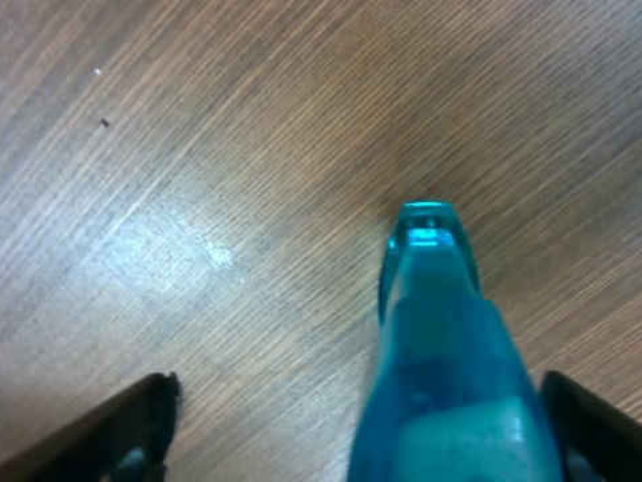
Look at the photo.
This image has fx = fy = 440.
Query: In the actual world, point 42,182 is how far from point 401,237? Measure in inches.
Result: Somewhere around 6in.
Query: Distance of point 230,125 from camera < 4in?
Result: Nope
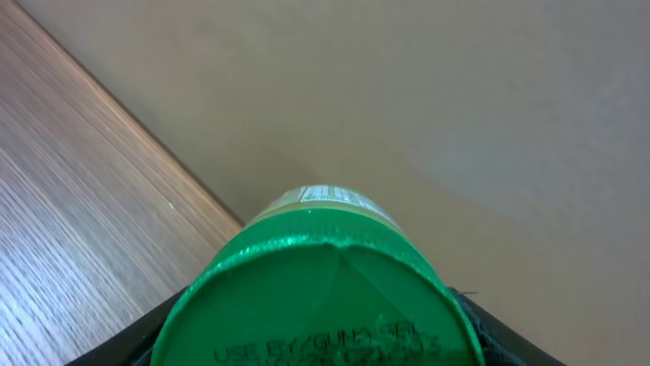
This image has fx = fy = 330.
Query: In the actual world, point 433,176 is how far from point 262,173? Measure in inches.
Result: Somewhere around 6in.
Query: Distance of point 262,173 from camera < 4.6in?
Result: Nope
